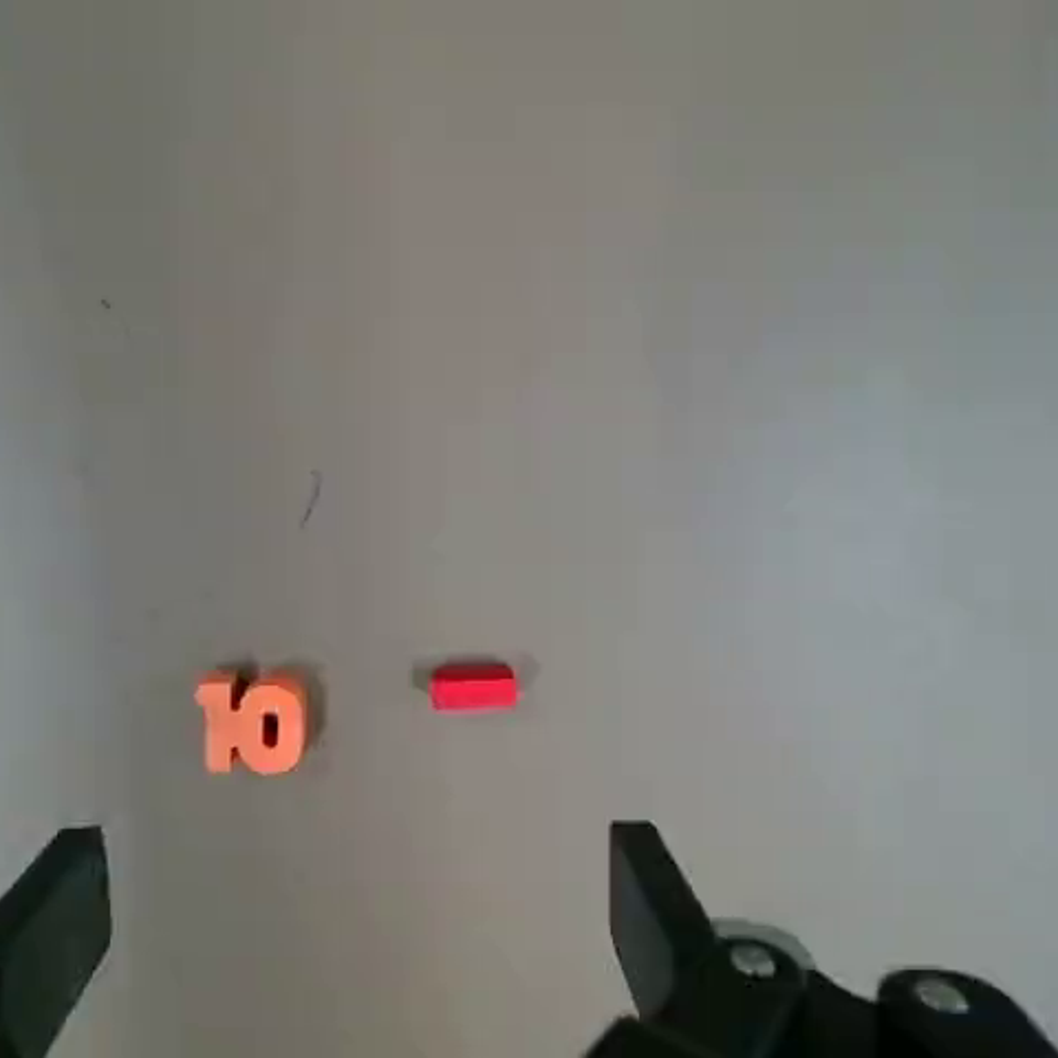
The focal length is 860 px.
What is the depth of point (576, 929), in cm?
35.5
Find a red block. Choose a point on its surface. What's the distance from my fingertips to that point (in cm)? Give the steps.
Where the fingertips would meet: pixel (366, 831), depth ≈ 15.6 cm
Red block: pixel (466, 684), depth ≈ 31.9 cm
Forward = object depth − fingertip depth = 31.9 − 15.6 = 16.3 cm
Right of the fingertips ≈ 2.8 cm
Down from the fingertips ≈ 0.2 cm
Straight-line distance = √(forward² + right² + down²) = √(16.3² + 2.8² + 0.2²) = 16.5 cm
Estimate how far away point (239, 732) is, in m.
0.32
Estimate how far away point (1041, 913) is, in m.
0.35
